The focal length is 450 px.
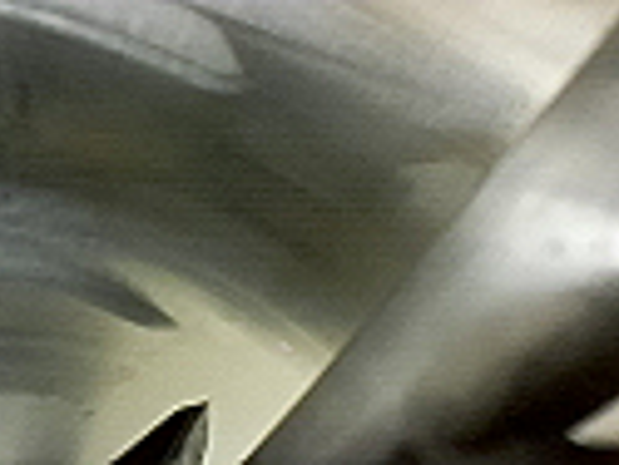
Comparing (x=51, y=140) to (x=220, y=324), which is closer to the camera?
(x=51, y=140)

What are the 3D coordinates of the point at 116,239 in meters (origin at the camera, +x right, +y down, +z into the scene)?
(-0.062, 0.002, 0.140)

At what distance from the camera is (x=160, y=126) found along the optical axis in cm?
11.4

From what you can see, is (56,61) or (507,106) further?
(507,106)

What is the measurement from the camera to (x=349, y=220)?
0.560ft

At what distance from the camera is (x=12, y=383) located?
184 mm

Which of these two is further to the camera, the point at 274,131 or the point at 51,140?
the point at 274,131

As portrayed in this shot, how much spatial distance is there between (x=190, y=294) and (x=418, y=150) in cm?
9.9

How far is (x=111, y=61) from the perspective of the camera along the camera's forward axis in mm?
96

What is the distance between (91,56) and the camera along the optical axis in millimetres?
94

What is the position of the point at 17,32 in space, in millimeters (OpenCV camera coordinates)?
(-56, -39, 83)

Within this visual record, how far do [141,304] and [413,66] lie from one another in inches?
5.02

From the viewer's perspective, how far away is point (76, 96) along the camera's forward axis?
0.323 ft

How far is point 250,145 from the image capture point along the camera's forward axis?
0.131m

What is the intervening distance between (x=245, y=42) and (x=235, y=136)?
2.7cm

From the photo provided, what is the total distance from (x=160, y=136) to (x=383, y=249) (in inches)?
4.00

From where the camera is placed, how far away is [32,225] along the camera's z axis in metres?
0.122

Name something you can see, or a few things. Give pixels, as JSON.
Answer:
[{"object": "thick blurry bar", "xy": [517, 299]}]
